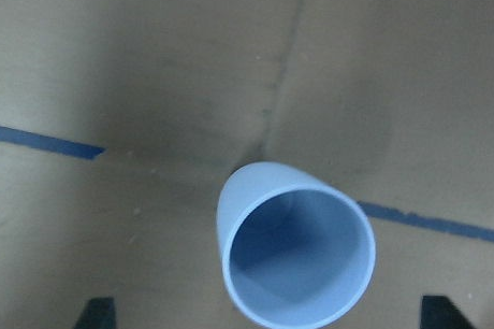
How far must the end effector move forward until its tips are level with the cup at (x=296, y=240)? (Unit: centimetres)
Approximately 16.3 cm.
Does the cup at (x=296, y=240) sit on the left-hand side of the gripper in this picture? True or false?
False.
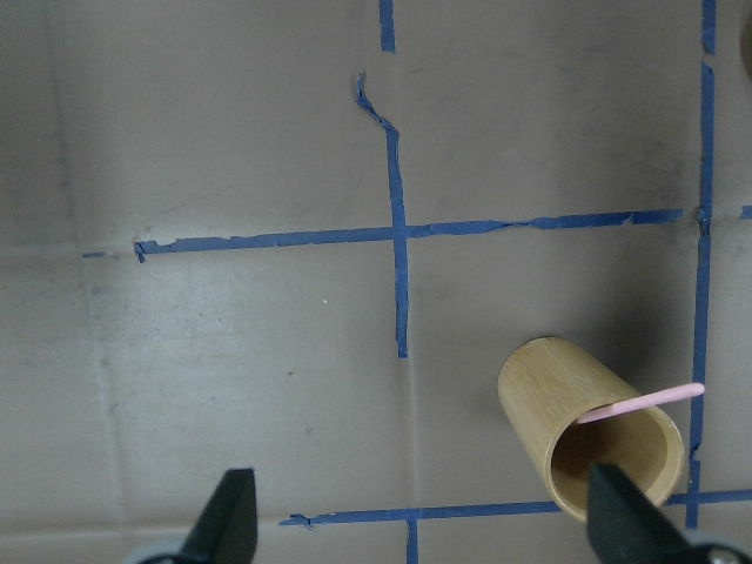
How far must the end effector move forward until its tips are level with the wooden cup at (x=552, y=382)? (Unit: centimetres)
Approximately 19.5 cm.
Does the wooden cup sit on the left-hand side of the gripper in this picture? True or false?
False.
